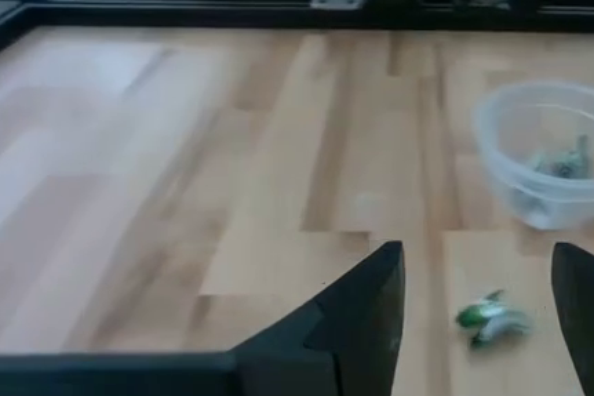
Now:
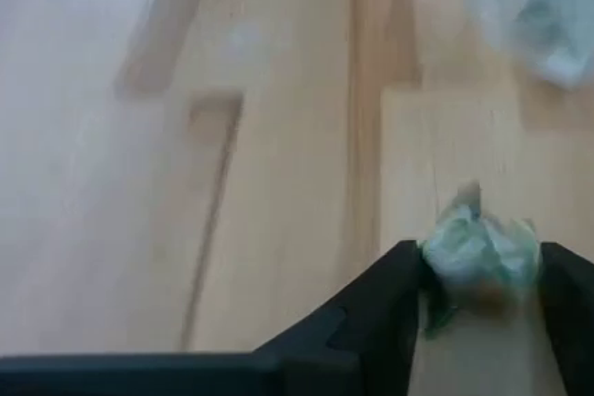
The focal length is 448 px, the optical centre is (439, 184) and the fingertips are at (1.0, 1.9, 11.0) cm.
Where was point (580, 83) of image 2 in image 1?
[548, 227]
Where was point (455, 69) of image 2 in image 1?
[481, 219]
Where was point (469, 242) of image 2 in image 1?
[495, 305]
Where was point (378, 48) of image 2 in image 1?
[439, 206]
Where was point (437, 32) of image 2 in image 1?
[470, 198]
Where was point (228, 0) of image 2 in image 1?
[353, 177]
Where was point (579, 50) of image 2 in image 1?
[548, 211]
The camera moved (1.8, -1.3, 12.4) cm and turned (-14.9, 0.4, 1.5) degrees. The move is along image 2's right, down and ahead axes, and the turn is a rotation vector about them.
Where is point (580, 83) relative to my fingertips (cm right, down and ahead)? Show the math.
Match in image 1: (548, 227)
Lens distortion: small
Without the rotation = (548, 227) rotated by (14.9, -0.4, -1.5) degrees = (545, 107)
Shift in x = 545 - 580 = -35 px
Pixels from centre = 545 - 439 = 106 px
Depth = (focal length × move right - pixels from centre × move ahead) / shift = (448 × 1.8 - 106 × 12.4) / (-35) = (806.4 - 1314.4) / (-35) = -508 / (-35) = 14.5 cm
Right of the camera = (x - centre x) × depth / focal length = (580 - 439) × 14.5 / 448 = 4.6 cm
Down from the camera = (y - centre y) × depth / focal length = (83 - 184) × 14.5 / 448 = -3.3 cm
From the fingertips = (right, down, depth) - fingertips = (4.6, -3.3, 14.5) - (1.0, 1.9, 11.0) = (3.6, -5.2, 3.5) cm
Between the fingers? no
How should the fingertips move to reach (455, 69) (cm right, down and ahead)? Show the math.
Match in image 1: (481, 219)
Lens distortion: small
Without the rotation = (481, 219) rotated by (14.9, -0.4, -1.5) degrees = (478, 100)
Shift in y = 100 - 69 = 31 px
Pixels from centre = 100 - 184 = -84 px
Depth = (focal length × move down - pixels from centre × move ahead) / shift = (448 × (-1.3) - (-84) × 12.4) / 31 = (-582.4 - (-1041.6)) / 31 = 459.2 / 31 = 14.8 cm
Right of the camera = (x - centre x) × depth / focal length = (455 - 439) × 14.8 / 448 = 0.5 cm
Down from the camera = (y - centre y) × depth / focal length = (69 - 184) × 14.8 / 448 = -3.8 cm
From the fingertips = (right, down, depth) - fingertips = (0.5, -3.8, 14.8) - (1.0, 1.9, 11.0) = (-0.5, -5.7, 3.8) cm
Between the fingers? no
